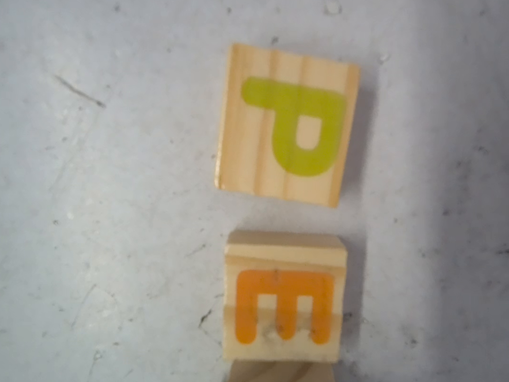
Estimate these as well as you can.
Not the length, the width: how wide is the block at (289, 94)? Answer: 29 mm
